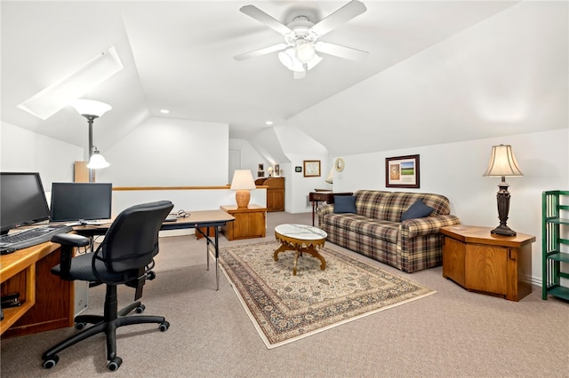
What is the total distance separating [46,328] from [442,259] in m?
4.01

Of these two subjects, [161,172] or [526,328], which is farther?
[161,172]

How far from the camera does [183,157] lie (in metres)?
5.86

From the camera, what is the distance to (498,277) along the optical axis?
2340mm

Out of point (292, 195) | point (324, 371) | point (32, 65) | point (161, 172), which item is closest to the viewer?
point (324, 371)

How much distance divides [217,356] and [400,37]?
3005mm

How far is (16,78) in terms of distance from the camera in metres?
1.75

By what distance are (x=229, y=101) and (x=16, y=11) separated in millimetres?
3057

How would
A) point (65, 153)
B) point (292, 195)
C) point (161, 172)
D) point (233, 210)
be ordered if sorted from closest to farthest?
point (65, 153) → point (233, 210) → point (161, 172) → point (292, 195)

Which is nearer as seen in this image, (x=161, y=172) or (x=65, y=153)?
(x=65, y=153)

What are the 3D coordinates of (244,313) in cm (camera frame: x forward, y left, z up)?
(209, 33, -105)

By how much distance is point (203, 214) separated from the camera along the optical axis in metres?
2.82

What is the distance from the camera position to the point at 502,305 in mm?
2205

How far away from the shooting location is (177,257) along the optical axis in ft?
11.7

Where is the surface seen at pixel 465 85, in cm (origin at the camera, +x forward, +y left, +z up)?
(270, -196, 112)

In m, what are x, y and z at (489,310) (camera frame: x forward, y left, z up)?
(2.13, -1.76, -1.04)

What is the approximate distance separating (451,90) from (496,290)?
7.08ft

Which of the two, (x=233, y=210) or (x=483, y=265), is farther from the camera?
(x=233, y=210)

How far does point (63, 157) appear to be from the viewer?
3.11 meters

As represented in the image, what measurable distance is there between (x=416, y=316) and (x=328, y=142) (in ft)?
13.4

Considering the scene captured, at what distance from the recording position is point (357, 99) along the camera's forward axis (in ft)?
12.5

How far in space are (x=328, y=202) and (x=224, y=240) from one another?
7.43ft

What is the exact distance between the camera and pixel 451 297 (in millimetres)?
2357
